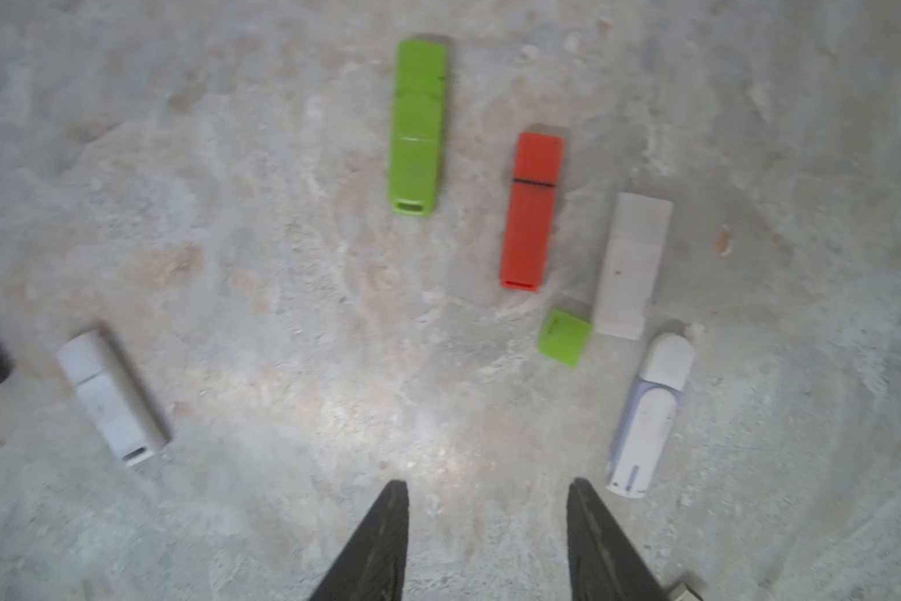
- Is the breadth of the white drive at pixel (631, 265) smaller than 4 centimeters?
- Yes.
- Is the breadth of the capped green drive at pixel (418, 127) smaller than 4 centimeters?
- Yes.
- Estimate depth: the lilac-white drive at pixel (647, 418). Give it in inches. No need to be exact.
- Approx. 6 inches.
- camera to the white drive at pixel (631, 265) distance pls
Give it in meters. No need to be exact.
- Approx. 0.15 meters.
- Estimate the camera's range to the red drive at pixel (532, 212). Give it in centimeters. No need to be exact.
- Approx. 15 centimeters.
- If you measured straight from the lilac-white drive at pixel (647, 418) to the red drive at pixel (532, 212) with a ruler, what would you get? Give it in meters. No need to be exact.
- Approx. 0.09 meters.
